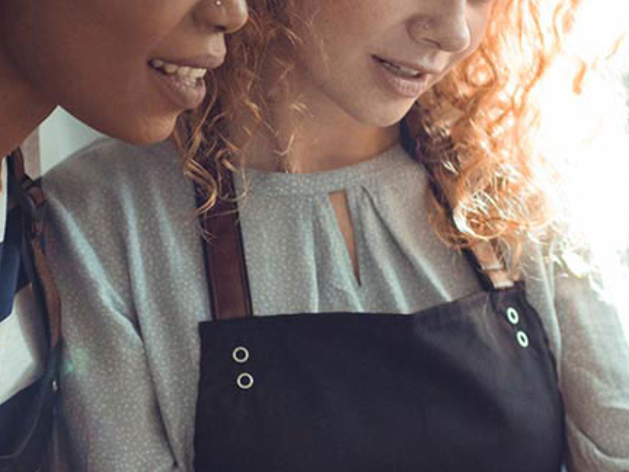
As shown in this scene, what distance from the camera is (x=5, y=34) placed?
0.90m

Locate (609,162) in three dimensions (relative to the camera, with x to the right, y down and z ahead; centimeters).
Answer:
(27, -7, 142)

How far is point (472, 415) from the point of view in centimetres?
123

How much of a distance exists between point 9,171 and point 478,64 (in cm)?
47

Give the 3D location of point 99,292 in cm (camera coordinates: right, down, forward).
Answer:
(-16, 4, 117)

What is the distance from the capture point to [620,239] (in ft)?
4.62

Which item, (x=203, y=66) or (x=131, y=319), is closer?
(x=203, y=66)

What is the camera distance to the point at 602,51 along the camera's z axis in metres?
1.40

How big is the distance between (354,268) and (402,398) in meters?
0.12

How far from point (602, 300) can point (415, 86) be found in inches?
10.9

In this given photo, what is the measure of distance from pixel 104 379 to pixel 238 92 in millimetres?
252

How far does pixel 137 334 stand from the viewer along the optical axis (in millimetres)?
1181

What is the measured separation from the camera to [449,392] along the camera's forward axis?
122 centimetres

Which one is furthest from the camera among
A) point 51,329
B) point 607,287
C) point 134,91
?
point 607,287

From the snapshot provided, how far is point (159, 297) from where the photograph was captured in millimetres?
1208

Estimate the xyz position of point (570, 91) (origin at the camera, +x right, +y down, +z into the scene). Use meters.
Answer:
(0.23, -0.13, 1.40)

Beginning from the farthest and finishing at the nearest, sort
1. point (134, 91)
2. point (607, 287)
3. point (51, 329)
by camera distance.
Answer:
point (607, 287) > point (51, 329) > point (134, 91)

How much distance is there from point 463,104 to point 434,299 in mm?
189

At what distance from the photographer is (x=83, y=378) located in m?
1.16

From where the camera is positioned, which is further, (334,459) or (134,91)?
(334,459)

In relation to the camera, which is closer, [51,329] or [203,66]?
[203,66]

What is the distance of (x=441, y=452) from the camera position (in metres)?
1.21

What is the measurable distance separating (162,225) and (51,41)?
1.17ft
